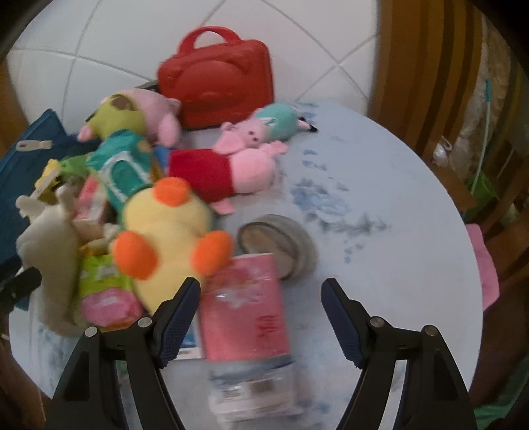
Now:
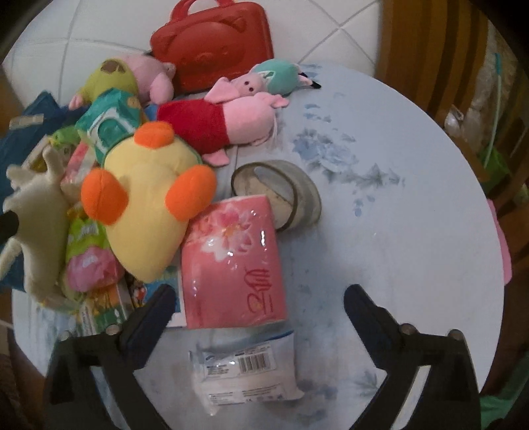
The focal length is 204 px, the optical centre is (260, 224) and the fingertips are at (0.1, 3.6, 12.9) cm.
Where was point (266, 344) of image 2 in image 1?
[272, 372]
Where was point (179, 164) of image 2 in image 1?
[196, 223]
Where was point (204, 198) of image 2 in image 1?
[223, 260]
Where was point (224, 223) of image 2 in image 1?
[238, 278]
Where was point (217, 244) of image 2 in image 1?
[232, 295]
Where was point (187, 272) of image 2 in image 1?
[205, 316]
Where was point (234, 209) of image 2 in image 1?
[246, 265]
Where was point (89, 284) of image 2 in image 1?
[109, 320]
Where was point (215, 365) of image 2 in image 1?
[229, 390]
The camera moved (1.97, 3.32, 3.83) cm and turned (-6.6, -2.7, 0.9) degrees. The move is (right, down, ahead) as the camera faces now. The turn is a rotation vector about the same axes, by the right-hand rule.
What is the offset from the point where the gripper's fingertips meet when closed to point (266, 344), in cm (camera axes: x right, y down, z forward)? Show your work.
In image 1: (272, 372)
Lens distortion: too large to triangulate
Depth ≈ 16.6 cm
Right of the camera ≈ 0.6 cm
Down from the camera ≈ 11.2 cm
From the fingertips = (right, down, depth) − fingertips = (0.6, 11.2, 16.6) − (0.1, 3.6, 12.9) = (0.5, 7.6, 3.7) cm
If I closed now, would that point be between the fingertips? no
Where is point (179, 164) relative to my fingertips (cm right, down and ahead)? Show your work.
In image 1: (196, 223)
Lens distortion: too large to triangulate
Depth ≈ 18.4 cm
Right of the camera ≈ -8.0 cm
Down from the camera ≈ -5.9 cm
From the fingertips = (right, down, depth) − fingertips = (-8.0, -5.9, 18.4) − (0.1, 3.6, 12.9) = (-8.1, -9.5, 5.5) cm
If I closed now, would that point be between the fingertips? no
